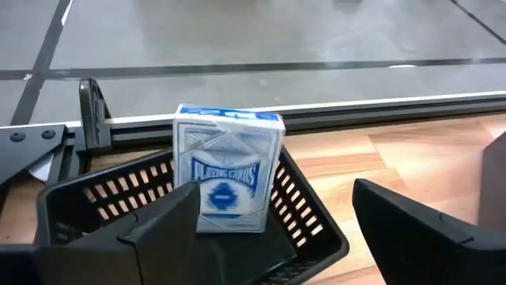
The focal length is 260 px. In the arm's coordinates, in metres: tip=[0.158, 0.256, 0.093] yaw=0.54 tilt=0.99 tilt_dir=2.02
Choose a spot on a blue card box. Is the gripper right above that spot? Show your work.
Blue card box: pixel (228, 171)
Where the gripper would land: (249, 253)
Offset right in the picture ~ -0.021 m
Offset up in the picture ~ 0.036 m
Picture right, in the arm's axes = (cos(yaw), sin(yaw)) = (cos(0.54), sin(0.54)) = (0.858, 0.514)
Picture up, in the arm's axes = (-sin(yaw), cos(yaw)) = (-0.514, 0.858)
Move = offset right * picture right + offset up * picture up = -0.021 * (0.858, 0.514) + 0.036 * (-0.514, 0.858) = (-0.037, 0.020) m
New position = tip + move = (0.158, 0.256) + (-0.037, 0.020) = (0.121, 0.276) m
Length of the move = sqrt((-0.037)**2 + 0.020**2) = 0.042 m
Lined up (within 0.02 m)? 0.042 >= 0.02, so no
